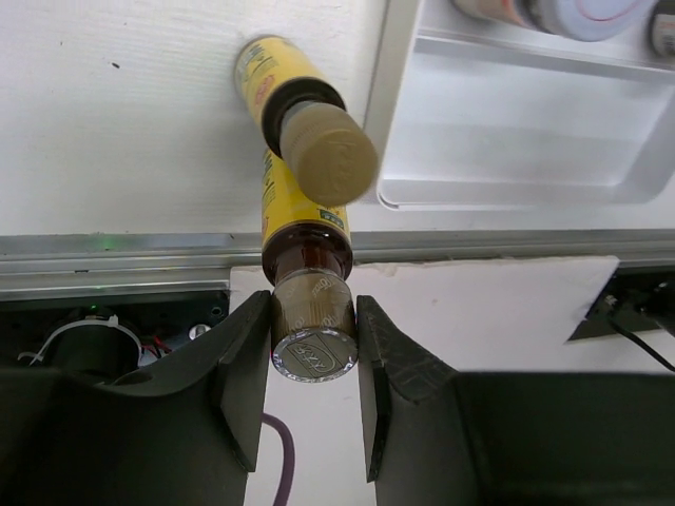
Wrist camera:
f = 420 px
point [296, 124] z-depth:
140mm.
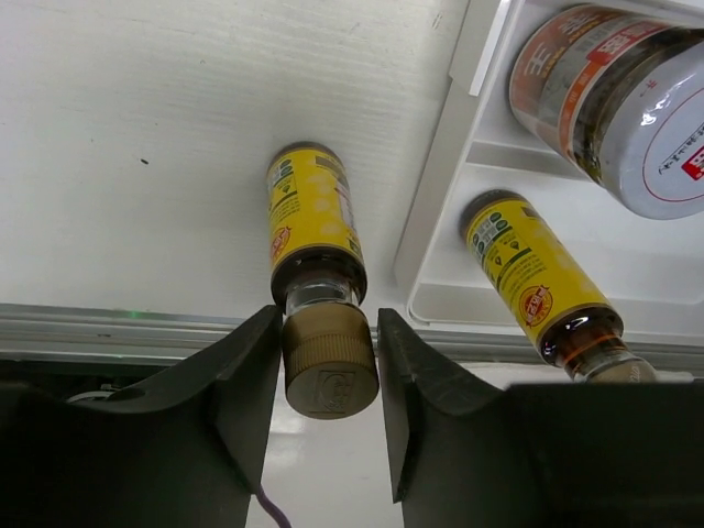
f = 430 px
point [674, 399] z-depth:
33mm.
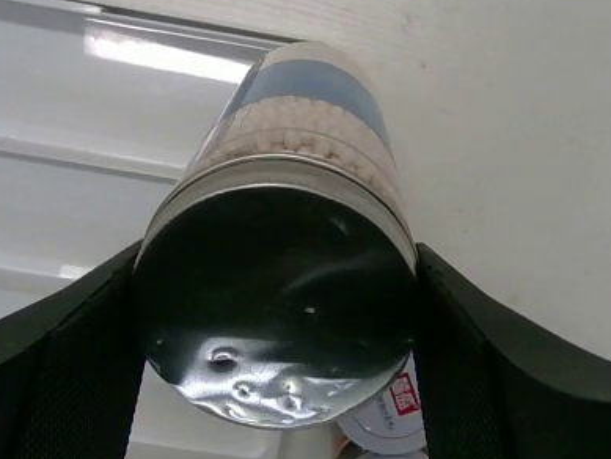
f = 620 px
point [406, 179] z-depth:
374mm.
